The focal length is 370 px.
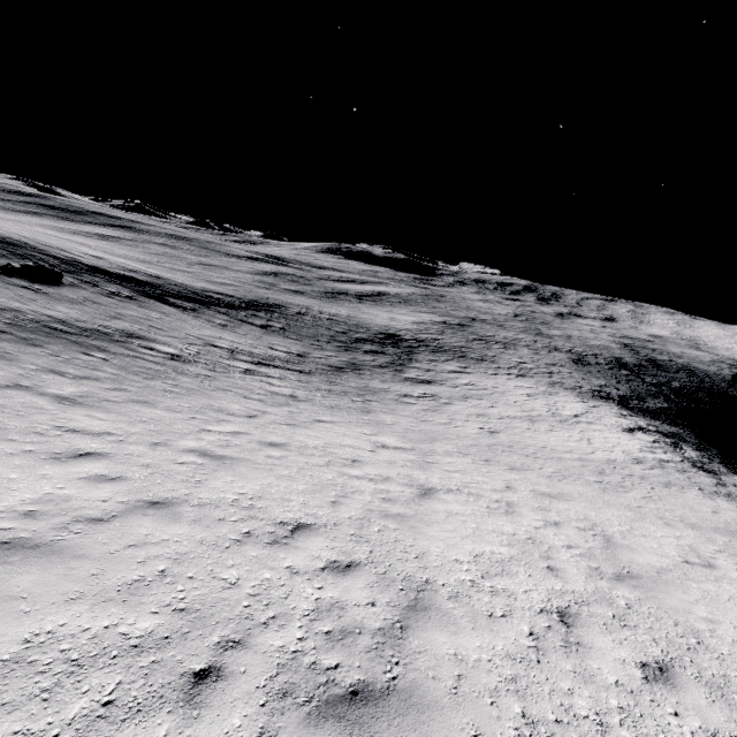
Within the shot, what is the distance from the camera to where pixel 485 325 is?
59188 millimetres

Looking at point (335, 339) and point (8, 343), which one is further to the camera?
point (335, 339)

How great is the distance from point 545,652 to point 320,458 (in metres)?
6.32

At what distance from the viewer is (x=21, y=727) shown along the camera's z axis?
2.52 meters

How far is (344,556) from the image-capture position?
557 centimetres

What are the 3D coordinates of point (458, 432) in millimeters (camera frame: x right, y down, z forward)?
(4128, 2919, 16828)

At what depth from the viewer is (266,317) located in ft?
110

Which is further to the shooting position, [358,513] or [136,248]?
[136,248]

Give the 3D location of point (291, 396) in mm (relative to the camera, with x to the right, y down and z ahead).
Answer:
(-3448, 1270, 16594)

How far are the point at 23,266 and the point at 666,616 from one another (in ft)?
98.2

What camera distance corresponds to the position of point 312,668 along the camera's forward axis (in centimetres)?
356

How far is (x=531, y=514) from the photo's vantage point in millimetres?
9039

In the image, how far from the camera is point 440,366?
31797mm

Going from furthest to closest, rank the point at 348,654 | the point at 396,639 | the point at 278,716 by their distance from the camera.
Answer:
the point at 396,639 > the point at 348,654 > the point at 278,716

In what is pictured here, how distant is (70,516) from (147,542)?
3.72ft

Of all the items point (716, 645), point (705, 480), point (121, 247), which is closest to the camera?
point (716, 645)

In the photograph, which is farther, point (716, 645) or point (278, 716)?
point (716, 645)

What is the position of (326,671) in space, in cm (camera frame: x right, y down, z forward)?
(-41, 293, 356)

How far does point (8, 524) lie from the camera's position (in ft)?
14.5

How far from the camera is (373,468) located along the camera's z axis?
10008 mm

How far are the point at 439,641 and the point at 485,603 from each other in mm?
1219

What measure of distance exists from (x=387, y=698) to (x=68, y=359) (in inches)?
526

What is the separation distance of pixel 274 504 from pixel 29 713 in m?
4.07
